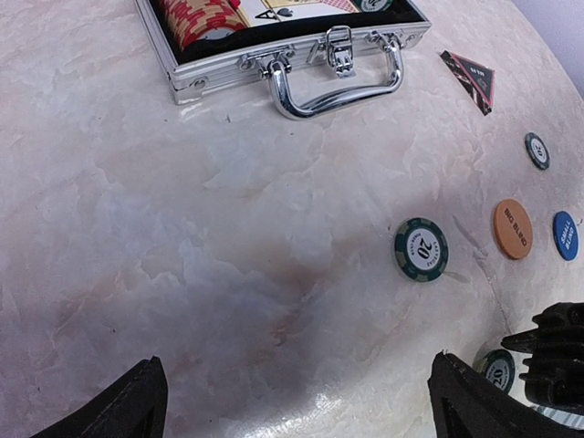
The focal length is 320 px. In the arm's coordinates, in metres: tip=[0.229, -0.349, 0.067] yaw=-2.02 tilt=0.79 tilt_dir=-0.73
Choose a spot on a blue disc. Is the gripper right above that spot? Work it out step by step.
Blue disc: pixel (564, 227)
Spot straight below the gripper: (264, 356)
Offset right in the picture ≈ 0.284 m
Offset up in the picture ≈ 0.075 m
Picture right, in the arm's axes = (cos(yaw), sin(yaw)) = (cos(-2.02), sin(-2.02)) = (-0.434, -0.901)
Picture up, in the arm's axes = (-sin(yaw), cos(yaw)) = (0.901, -0.434)
Move = offset right * picture right + offset up * picture up = 0.284 * (-0.434, -0.901) + 0.075 * (0.901, -0.434) = (-0.056, -0.288) m
Target = tip + move = (0.229, -0.349) + (-0.056, -0.288) = (0.173, -0.637) m
Distance to move = sqrt((-0.056)^2 + (-0.288)^2) = 0.293 m
Lined up (within 0.02 m)? 0.293 >= 0.02, so no
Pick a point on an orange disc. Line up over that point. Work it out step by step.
Orange disc: pixel (512, 223)
Spot straight below the gripper: (264, 356)
Offset right in the picture ≈ 0.191 m
Offset up in the picture ≈ 0.076 m
Picture right, in the arm's axes = (cos(yaw), sin(yaw)) = (cos(-2.02), sin(-2.02)) = (-0.434, -0.901)
Picture up, in the arm's axes = (-sin(yaw), cos(yaw)) = (0.901, -0.434)
Move = offset right * picture right + offset up * picture up = 0.191 * (-0.434, -0.901) + 0.076 * (0.901, -0.434) = (-0.014, -0.205) m
Target = tip + move = (0.229, -0.349) + (-0.014, -0.205) = (0.215, -0.554) m
Distance to move = sqrt((-0.014)^2 + (-0.205)^2) = 0.205 m
Lined up already (within 0.02 m)? 0.205 >= 0.02, so no
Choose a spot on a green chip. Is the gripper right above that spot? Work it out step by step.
Green chip: pixel (421, 245)
Spot straight below the gripper: (264, 356)
Offset right in the picture ≈ 0.094 m
Offset up in the picture ≈ 0.058 m
Picture right, in the arm's axes = (cos(yaw), sin(yaw)) = (cos(-2.02), sin(-2.02)) = (-0.434, -0.901)
Picture up, in the arm's axes = (-sin(yaw), cos(yaw)) = (0.901, -0.434)
Move = offset right * picture right + offset up * picture up = 0.094 * (-0.434, -0.901) + 0.058 * (0.901, -0.434) = (0.011, -0.110) m
Target = tip + move = (0.229, -0.349) + (0.011, -0.110) = (0.240, -0.459) m
Distance to move = sqrt(0.011^2 + (-0.110)^2) = 0.111 m
Lined up (within 0.02 m)? 0.111 >= 0.02, so no
